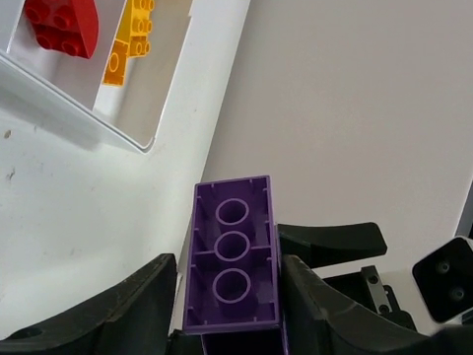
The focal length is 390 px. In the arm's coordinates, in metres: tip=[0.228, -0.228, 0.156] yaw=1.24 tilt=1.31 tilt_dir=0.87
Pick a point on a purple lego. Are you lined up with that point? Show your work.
Purple lego: pixel (232, 297)
Where the gripper would land, going straight down: left of the picture
Error right in the picture ≈ -0.014 m, ignoring height (the point only appears right of the landing spot because of the viewpoint)
Error up in the picture ≈ 0.009 m
Picture right, in the arm's axes = (cos(yaw), sin(yaw)) = (cos(1.24), sin(1.24)) = (0.325, 0.946)
Picture up, in the arm's axes = (-sin(yaw), cos(yaw)) = (-0.946, 0.325)
Move = error right · picture right + error up · picture up = -0.014 · (0.325, 0.946) + 0.009 · (-0.946, 0.325) = (-0.013, -0.010) m
Goal = tip + move = (0.228, -0.228) + (-0.013, -0.010) = (0.215, -0.238) m
Distance to move = √((-0.013)² + (-0.010)²) = 0.016 m
Lined up (within 0.02 m)? 0.016 < 0.02, so yes
